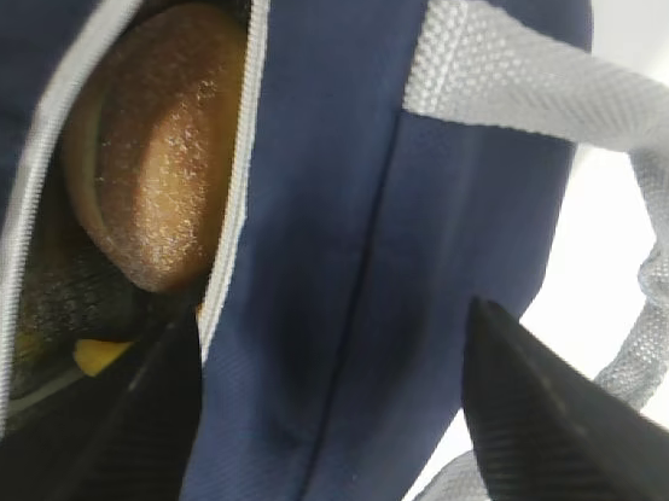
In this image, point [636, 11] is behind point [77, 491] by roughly 179 mm.
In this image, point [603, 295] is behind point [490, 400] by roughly 162 mm.
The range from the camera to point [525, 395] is 90 mm.
